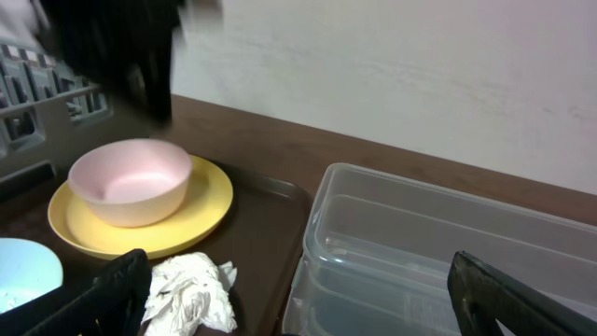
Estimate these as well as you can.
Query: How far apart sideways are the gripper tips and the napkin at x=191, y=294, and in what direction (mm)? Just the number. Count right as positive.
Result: -80
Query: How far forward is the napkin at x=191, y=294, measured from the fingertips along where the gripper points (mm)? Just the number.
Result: 97
